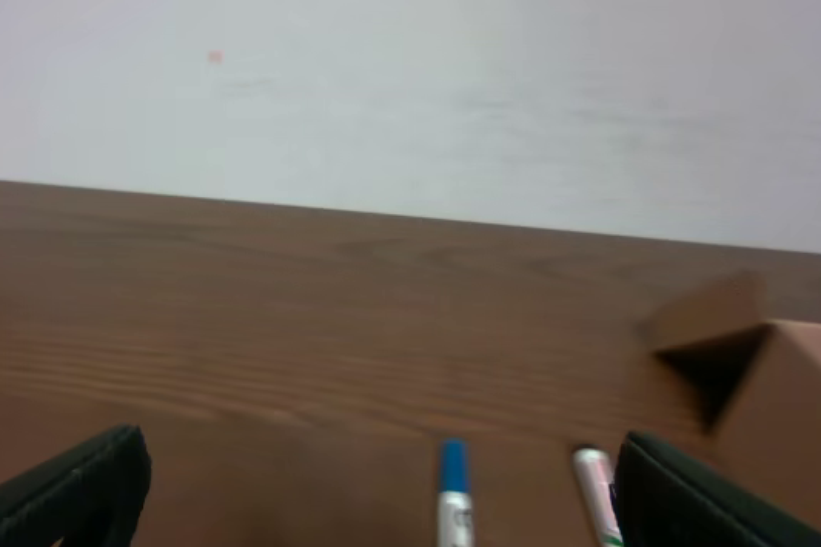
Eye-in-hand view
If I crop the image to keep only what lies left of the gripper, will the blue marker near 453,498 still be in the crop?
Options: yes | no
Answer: no
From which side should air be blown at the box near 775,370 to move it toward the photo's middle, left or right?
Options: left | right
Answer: right
